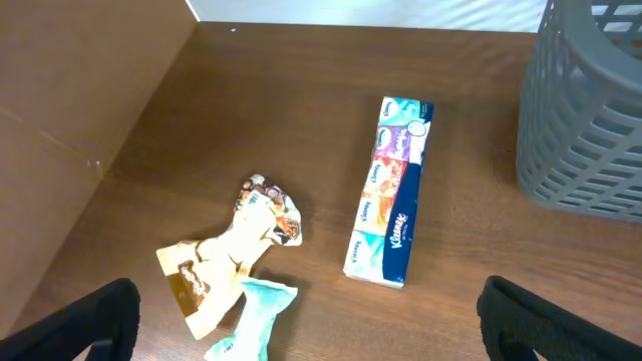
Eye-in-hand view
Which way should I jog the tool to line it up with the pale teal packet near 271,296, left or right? left
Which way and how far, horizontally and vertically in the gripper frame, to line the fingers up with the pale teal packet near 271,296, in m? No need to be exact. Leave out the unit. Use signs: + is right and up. -0.07, -0.25
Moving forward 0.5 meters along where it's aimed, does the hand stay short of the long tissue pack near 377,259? No
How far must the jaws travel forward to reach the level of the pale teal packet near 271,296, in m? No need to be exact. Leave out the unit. 0.25
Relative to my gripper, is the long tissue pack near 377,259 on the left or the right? right
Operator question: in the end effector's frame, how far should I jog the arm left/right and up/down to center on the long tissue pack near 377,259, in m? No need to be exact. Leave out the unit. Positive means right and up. 0.07, -0.19
